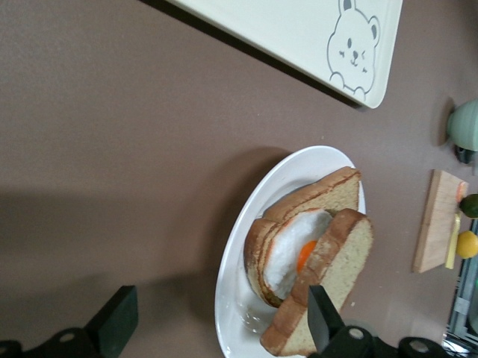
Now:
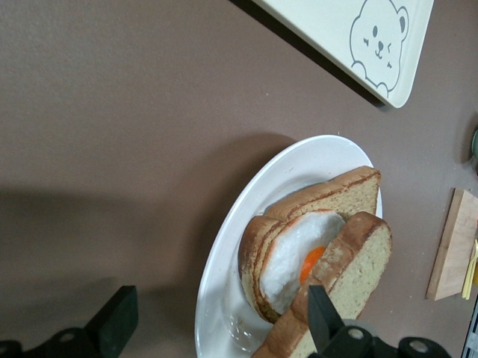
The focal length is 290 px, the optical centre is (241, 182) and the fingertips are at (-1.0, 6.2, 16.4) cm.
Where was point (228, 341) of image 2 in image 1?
[241, 325]
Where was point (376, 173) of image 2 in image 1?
[356, 173]
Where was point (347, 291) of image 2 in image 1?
[337, 276]
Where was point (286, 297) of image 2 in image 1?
[286, 285]
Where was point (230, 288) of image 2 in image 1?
[239, 281]
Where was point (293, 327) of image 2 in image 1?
[293, 309]
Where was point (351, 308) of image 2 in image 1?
[341, 289]
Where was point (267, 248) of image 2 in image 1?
[267, 246]
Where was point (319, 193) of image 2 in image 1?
[308, 195]
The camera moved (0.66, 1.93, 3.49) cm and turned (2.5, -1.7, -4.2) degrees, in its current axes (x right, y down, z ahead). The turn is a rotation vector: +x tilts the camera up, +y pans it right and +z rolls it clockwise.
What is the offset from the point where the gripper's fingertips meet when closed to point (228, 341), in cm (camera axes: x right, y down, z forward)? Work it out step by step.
Same point in image 1: (241, 325)
Lens distortion: small, but there's too little parallax to triangulate reliably
Depth by eye ≈ 20.9 cm
Right of the camera = (x - centre x) · depth / focal length = (228 - 241) · 20.9 / 290 = -0.9 cm
Down from the camera = (y - centre y) · depth / focal length = (341 - 182) · 20.9 / 290 = 11.5 cm
From the fingertips = (right, down, depth) - fingertips = (-0.9, 11.5, 20.9) - (-1.0, 6.2, 16.4) = (0.1, 5.3, 4.5) cm
Would closing now pinch that exact spot? no
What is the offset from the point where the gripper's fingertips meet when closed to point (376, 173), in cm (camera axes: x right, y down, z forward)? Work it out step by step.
Same point in image 1: (356, 173)
Lens distortion: small
Without the rotation = (356, 173) rotated by (-2.5, 1.7, 4.2) degrees = (366, 194)
Disparity in y = 194 - 173 = 21 px
Pixels from centre = 194 - 182 = 12 px
Depth = (focal length · move down - pixels from centre · move ahead) / disparity = (290 · 1.93 - 12 · 3.49) / 21 = (559.7 - 41.88) / 21 = 517.82 / 21 = 24.7 cm
Right of the camera = (x - centre x) · depth / focal length = (376 - 241) · 24.7 / 290 = 11.5 cm
Down from the camera = (y - centre y) · depth / focal length = (173 - 182) · 24.7 / 290 = -0.8 cm
From the fingertips = (right, down, depth) - fingertips = (11.5, -0.8, 24.7) - (-1.0, 6.2, 16.4) = (12.5, -7.0, 8.3) cm
Would closing now pinch that exact spot? no
